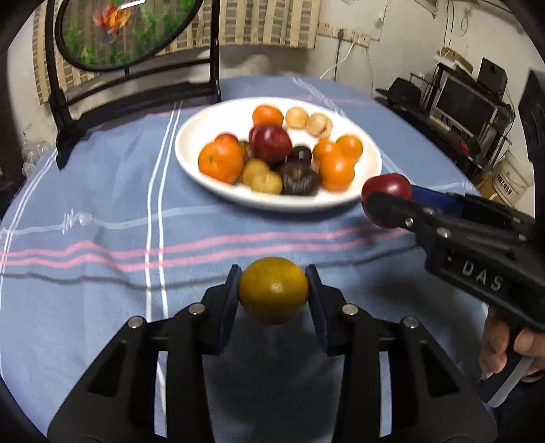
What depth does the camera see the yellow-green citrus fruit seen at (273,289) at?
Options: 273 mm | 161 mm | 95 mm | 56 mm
95 mm
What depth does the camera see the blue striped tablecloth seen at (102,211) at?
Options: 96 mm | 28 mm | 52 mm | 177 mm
177 mm
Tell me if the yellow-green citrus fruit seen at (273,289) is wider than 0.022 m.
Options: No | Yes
Yes
